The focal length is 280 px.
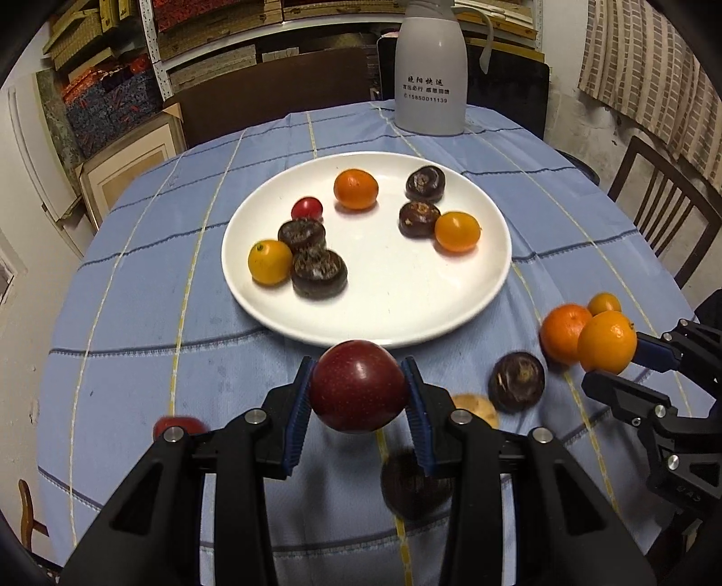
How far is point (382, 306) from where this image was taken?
0.209 m

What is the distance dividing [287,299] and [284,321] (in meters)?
0.035

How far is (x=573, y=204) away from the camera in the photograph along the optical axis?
28.8 centimetres

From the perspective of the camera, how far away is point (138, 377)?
18.6cm

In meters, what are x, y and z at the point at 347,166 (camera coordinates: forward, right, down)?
(0.311, -0.012, -0.158)

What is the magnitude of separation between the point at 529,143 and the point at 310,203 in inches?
17.77

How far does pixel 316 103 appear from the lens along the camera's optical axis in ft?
3.173

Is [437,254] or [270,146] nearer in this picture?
[437,254]

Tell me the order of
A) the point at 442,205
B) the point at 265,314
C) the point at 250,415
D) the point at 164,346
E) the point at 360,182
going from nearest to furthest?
1. the point at 250,415
2. the point at 265,314
3. the point at 164,346
4. the point at 360,182
5. the point at 442,205

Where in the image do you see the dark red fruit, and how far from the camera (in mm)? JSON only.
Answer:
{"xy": [359, 386], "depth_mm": 90}

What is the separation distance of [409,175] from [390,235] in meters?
0.101

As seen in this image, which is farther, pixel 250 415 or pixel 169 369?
pixel 169 369

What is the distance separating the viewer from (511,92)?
1.058 metres

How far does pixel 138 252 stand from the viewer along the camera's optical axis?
29.4 cm

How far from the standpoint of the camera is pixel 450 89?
1.175ft

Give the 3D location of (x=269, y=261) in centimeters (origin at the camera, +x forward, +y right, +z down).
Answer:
(20.1, -6.6, -2.6)

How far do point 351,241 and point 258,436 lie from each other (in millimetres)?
207

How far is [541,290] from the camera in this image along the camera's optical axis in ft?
0.692
